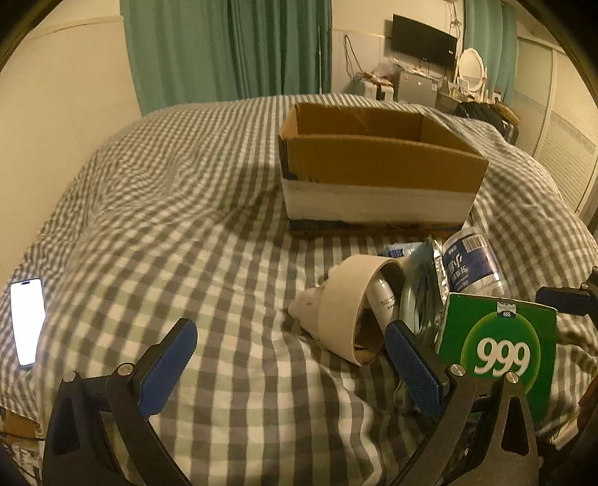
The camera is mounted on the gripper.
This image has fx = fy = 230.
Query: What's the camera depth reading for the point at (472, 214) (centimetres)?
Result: Roughly 24.4 centimetres.
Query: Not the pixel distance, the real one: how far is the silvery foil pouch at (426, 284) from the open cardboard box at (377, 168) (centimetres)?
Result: Roughly 10.4 centimetres.
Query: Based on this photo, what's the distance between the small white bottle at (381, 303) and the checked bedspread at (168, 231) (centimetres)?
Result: Roughly 19.0 centimetres.
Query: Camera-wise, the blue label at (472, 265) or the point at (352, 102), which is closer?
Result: The blue label at (472, 265).
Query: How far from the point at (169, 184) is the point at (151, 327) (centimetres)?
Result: Roughly 27.8 centimetres.
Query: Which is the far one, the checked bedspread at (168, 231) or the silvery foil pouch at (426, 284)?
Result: The checked bedspread.
